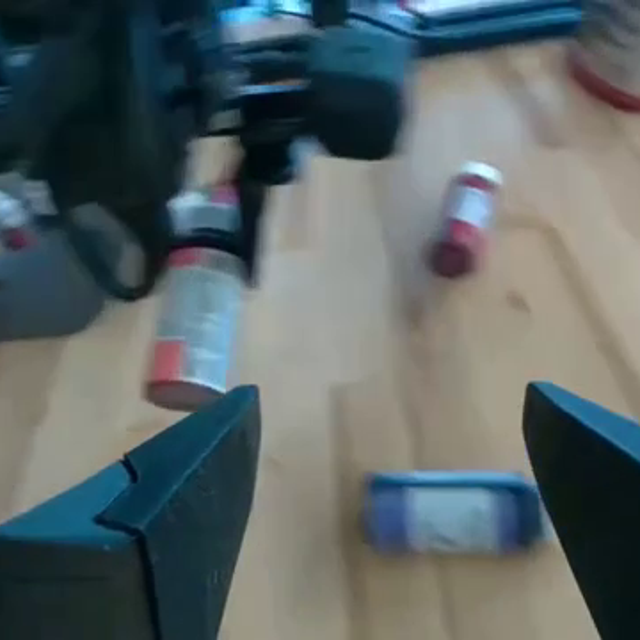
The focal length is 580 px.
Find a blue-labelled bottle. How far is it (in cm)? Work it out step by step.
Pixel: (456, 512)
Endpoints: (453, 473), (453, 553)
Apparent size = 553 - 473 = 80 px
Physical size ≈ 3.5 cm
Depth = focal length * physical size / apparent size = 580 * 3.5 / 80 = 25.4 cm
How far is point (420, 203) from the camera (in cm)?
45.5
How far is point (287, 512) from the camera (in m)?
0.296
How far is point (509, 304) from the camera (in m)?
0.373
